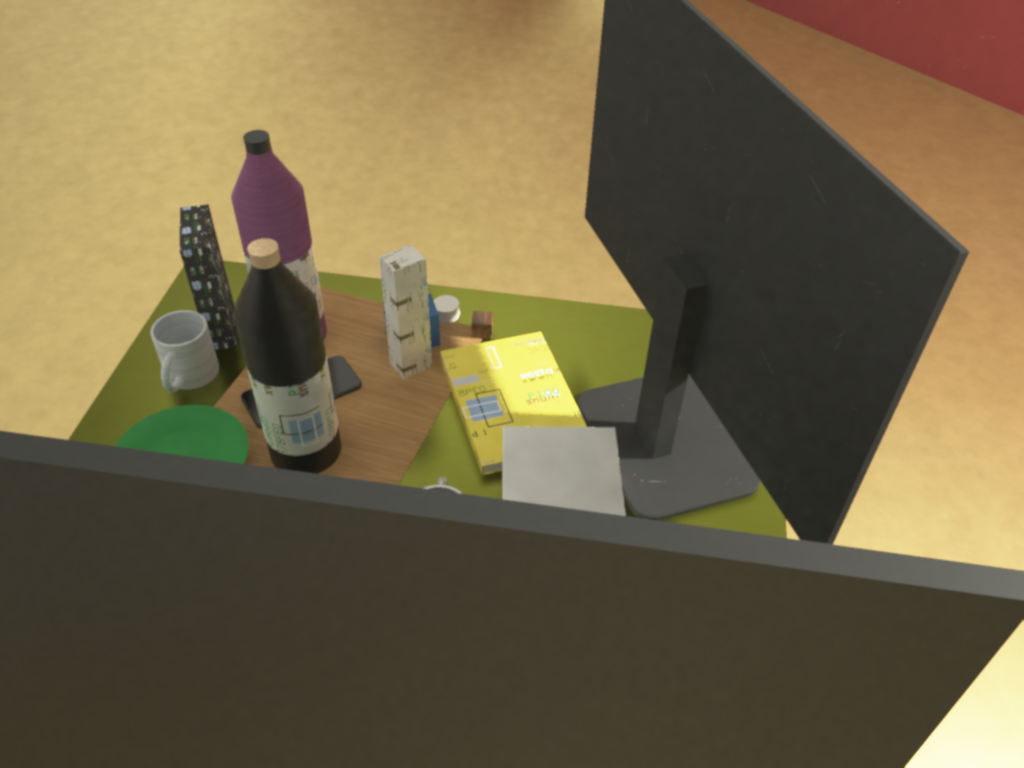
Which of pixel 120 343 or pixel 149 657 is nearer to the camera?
pixel 149 657

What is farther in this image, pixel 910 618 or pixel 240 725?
pixel 240 725

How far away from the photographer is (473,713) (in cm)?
69.5

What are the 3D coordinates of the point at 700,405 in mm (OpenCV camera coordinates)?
(247, 28, 1193)

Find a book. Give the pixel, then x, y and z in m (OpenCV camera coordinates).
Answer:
[507, 392], at (-0.006, 0.011, 1.190)

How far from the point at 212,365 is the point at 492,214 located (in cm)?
173.7

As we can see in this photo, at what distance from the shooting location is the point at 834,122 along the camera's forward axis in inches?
129.40

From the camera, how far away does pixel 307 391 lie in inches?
39.96

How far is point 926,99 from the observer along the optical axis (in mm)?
3423

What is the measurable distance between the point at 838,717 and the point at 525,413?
24.25 inches

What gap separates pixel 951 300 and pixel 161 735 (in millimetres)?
2422

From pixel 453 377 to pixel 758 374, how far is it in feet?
1.483

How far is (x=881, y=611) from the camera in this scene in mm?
521

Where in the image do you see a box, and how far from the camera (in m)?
[406, 310], 1.152 m

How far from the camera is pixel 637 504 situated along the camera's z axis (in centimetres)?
107.7

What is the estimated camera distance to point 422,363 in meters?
1.231

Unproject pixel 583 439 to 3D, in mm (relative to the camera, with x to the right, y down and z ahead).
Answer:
(82, 64, 1044)

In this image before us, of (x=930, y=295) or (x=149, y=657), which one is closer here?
(x=930, y=295)

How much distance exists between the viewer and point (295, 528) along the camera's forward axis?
21.81 inches
